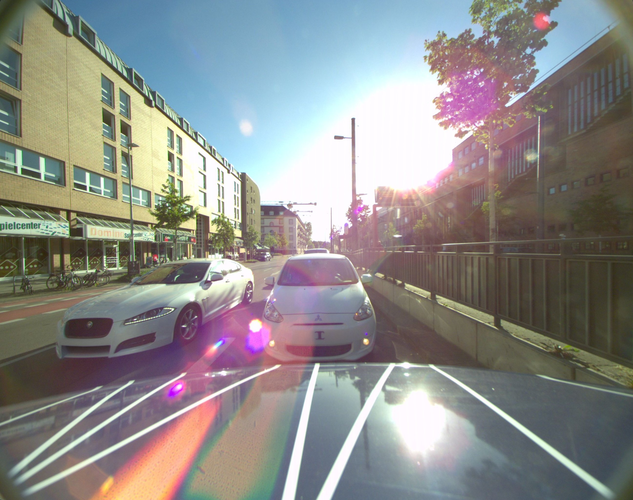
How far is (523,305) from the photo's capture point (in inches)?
83.9

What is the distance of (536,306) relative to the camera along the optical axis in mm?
2008

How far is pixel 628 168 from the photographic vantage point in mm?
19315

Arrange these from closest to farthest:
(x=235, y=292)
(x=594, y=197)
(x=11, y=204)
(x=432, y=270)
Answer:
(x=432, y=270) < (x=235, y=292) < (x=11, y=204) < (x=594, y=197)

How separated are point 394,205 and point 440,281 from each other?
217 inches

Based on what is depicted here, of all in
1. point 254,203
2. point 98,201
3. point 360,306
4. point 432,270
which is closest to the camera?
point 360,306

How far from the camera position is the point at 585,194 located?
22438 millimetres

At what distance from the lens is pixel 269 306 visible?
10.6ft

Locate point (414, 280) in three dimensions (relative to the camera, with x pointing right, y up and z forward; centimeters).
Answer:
(199, -58, 458)

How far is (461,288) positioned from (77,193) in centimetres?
2382

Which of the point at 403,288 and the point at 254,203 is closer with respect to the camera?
the point at 403,288

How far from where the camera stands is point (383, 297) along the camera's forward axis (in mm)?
6405

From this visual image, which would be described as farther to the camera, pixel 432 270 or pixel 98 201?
pixel 98 201

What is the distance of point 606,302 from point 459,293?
1.59 meters

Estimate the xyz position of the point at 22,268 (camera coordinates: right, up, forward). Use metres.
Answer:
(-18.35, -1.02, 13.81)

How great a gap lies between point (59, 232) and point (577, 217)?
134ft

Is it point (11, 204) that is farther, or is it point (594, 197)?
point (594, 197)

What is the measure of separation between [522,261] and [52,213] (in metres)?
24.0

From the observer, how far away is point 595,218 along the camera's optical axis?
19.1 meters

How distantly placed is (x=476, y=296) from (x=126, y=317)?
4.85m

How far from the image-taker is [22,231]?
41.6 ft

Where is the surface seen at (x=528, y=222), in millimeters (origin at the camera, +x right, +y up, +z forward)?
(27110, 3870, 28643)

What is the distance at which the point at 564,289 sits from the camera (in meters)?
1.78
